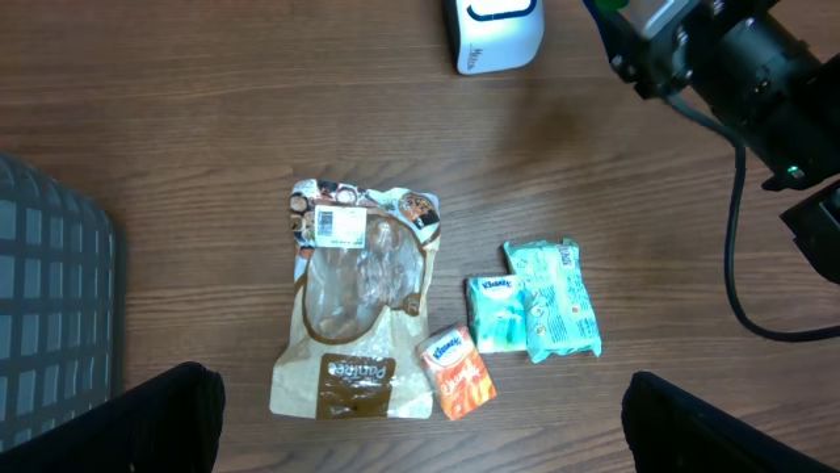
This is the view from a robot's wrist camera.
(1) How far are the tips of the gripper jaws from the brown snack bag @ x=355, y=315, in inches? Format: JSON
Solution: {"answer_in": 12.6}
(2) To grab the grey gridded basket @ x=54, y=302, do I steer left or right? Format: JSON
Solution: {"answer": "left"}
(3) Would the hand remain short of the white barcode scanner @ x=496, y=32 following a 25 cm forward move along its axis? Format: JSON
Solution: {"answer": true}
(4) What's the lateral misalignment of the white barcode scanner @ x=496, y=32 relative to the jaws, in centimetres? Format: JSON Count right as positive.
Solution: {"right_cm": 7.4}
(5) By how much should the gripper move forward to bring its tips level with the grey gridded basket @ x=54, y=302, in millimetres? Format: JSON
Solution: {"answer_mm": 177}
